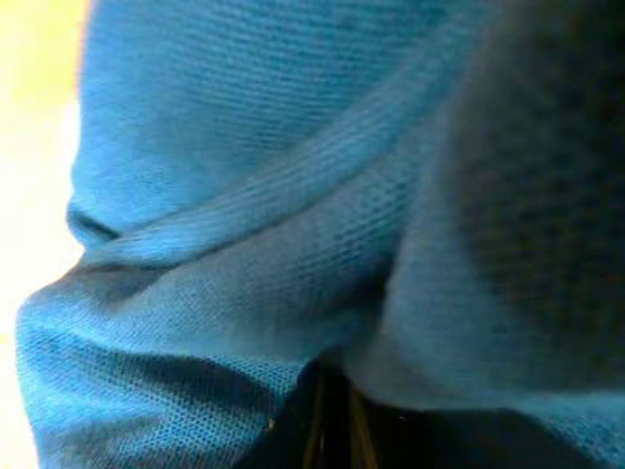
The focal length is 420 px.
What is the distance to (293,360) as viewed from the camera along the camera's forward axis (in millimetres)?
96

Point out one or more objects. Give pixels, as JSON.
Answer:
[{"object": "shirt", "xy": [250, 235]}]

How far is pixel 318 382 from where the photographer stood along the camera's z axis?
82 millimetres

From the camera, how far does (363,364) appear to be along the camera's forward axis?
8.8 cm

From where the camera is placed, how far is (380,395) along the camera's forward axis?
7.5cm
